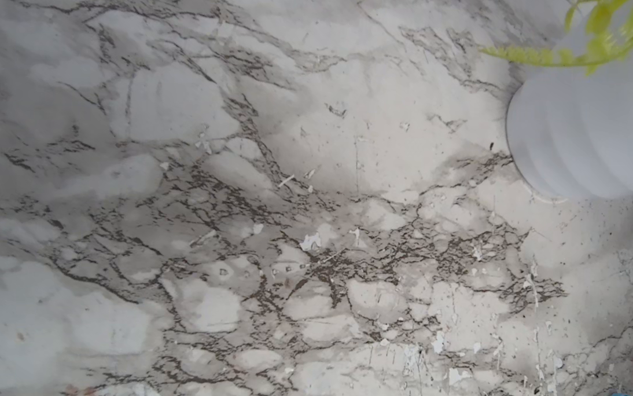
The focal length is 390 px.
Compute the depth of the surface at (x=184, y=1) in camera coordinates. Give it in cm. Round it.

23 cm

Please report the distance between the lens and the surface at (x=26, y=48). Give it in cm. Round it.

20 cm

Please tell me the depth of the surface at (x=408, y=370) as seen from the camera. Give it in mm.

220 mm

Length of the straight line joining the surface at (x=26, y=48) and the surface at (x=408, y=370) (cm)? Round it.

24 cm

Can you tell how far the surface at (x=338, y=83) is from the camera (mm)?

249 mm

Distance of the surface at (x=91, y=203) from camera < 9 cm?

No

